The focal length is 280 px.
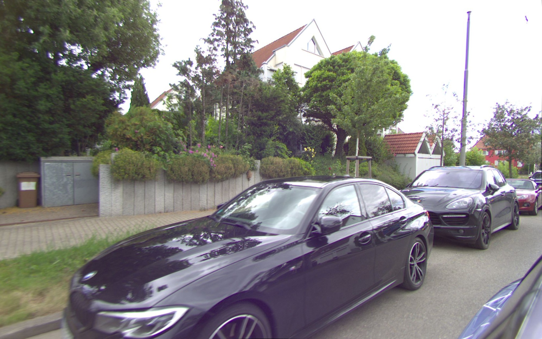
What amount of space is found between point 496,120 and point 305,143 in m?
17.3

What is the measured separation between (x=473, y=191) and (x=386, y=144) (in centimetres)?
1272

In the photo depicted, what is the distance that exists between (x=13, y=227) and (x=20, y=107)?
9.49 ft

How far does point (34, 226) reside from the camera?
19.1ft

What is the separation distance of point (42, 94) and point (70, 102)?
66 centimetres

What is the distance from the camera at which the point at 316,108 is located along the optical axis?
55.0ft

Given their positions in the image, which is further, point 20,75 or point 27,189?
point 27,189

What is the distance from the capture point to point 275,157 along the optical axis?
10199 mm

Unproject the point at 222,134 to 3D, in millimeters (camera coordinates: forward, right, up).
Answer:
(10569, -1708, 1151)

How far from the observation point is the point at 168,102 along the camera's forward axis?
797cm

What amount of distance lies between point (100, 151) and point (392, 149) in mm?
16278

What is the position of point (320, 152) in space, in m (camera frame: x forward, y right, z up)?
(17.81, 3.37, 0.83)

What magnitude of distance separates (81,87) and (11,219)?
11.5 ft

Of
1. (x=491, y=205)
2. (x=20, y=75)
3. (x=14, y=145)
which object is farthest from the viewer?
(x=14, y=145)

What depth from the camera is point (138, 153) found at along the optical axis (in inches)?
287

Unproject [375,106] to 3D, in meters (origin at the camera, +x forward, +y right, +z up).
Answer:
(7.75, 2.98, 1.58)

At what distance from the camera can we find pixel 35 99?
6.98 meters

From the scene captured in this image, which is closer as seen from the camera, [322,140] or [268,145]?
[268,145]

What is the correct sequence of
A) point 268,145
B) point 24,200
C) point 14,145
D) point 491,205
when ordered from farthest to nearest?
point 268,145
point 24,200
point 14,145
point 491,205

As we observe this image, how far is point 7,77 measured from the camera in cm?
628

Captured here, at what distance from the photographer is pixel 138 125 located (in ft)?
26.3

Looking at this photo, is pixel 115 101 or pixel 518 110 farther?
pixel 518 110

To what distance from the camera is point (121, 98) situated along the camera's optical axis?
11110mm
